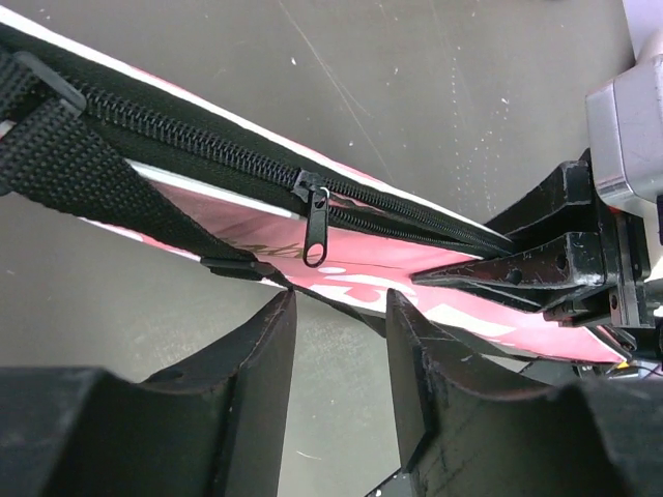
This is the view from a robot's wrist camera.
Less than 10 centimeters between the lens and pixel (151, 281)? Nope
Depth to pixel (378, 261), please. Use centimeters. ~22.4 centimeters
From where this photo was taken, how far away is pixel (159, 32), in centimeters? ~30.6 centimeters
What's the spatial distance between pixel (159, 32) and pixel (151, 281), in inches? ~7.5 inches
